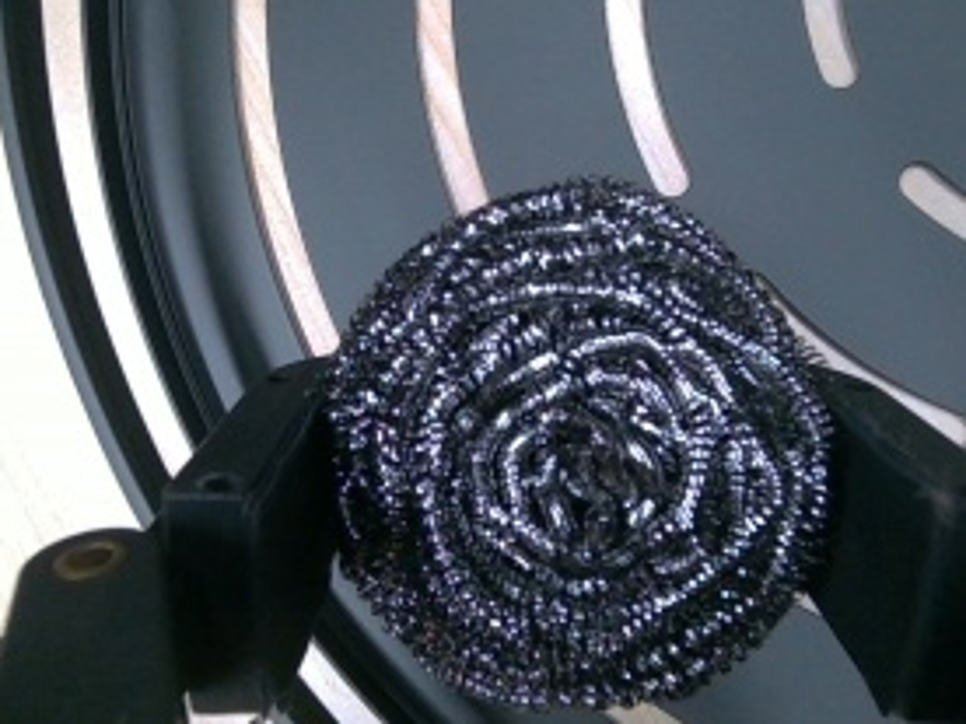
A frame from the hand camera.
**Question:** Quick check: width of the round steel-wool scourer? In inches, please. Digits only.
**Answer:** 1.9

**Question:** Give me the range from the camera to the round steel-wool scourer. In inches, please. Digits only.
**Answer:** 2.7

